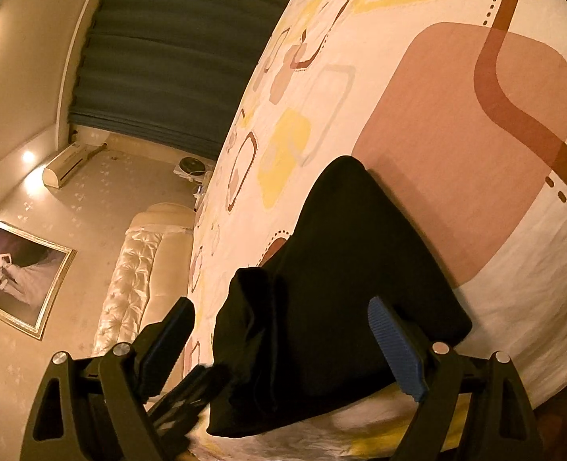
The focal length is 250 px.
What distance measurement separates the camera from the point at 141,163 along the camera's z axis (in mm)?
2799

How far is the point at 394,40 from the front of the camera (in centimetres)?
18.4

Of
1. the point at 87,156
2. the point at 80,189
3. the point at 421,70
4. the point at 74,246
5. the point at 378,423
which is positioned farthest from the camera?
the point at 87,156

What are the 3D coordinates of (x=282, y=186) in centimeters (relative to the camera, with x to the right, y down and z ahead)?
(-0.2, -7.0, 38.8)

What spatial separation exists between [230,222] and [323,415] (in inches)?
23.54

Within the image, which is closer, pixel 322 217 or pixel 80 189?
pixel 322 217

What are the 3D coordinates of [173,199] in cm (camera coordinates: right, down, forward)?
(-122.2, -34.8, 250.8)

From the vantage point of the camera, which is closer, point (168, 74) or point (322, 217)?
point (322, 217)

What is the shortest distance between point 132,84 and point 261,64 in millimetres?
2201

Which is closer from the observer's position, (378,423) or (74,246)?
(378,423)

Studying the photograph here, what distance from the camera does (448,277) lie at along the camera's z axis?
0.116m

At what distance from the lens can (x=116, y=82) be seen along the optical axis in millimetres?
2086

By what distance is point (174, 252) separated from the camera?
163.8cm

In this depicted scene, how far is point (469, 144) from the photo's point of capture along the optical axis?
0.112 meters

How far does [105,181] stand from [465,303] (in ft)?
10.311

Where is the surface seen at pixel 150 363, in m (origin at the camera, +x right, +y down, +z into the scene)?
(-0.046, 0.046, 0.066)

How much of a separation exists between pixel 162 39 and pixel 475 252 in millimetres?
3221

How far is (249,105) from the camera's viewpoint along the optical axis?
976mm

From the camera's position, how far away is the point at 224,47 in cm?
214.2

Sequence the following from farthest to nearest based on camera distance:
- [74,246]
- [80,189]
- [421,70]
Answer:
[80,189]
[74,246]
[421,70]

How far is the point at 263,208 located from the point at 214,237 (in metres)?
0.527

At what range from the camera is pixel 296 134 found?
0.384m

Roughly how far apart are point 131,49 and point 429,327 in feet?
11.147
